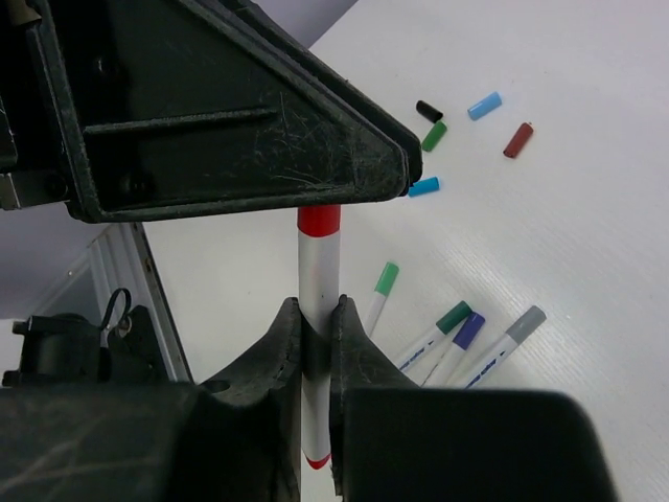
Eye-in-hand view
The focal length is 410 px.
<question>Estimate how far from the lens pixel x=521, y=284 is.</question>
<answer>32 cm</answer>
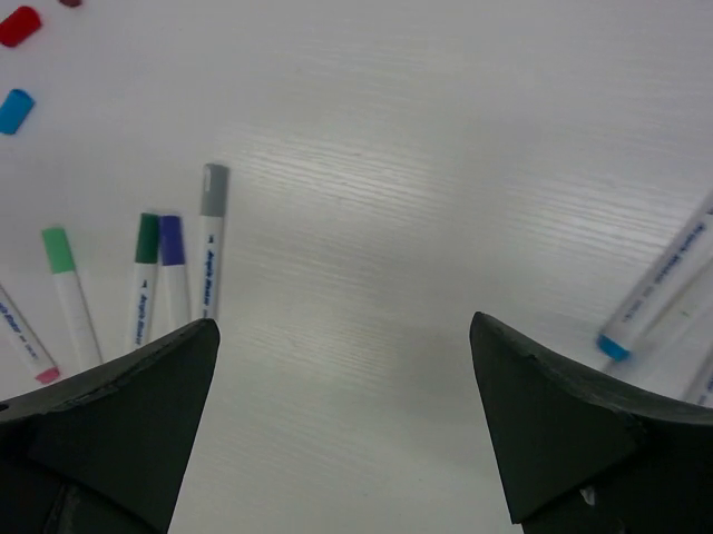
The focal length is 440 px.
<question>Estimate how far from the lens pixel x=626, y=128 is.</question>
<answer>21 cm</answer>
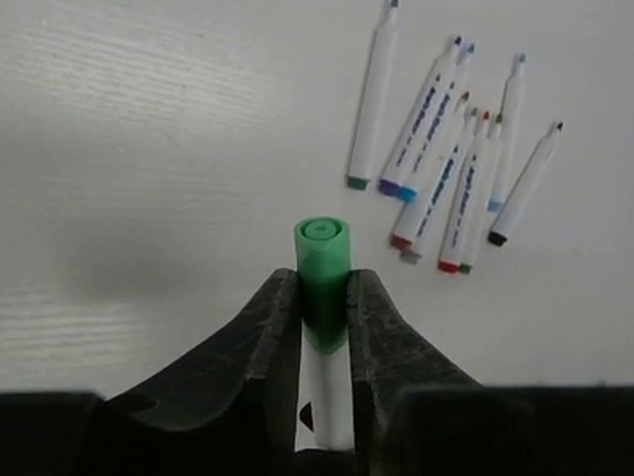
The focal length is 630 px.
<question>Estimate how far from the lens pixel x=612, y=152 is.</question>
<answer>53 cm</answer>
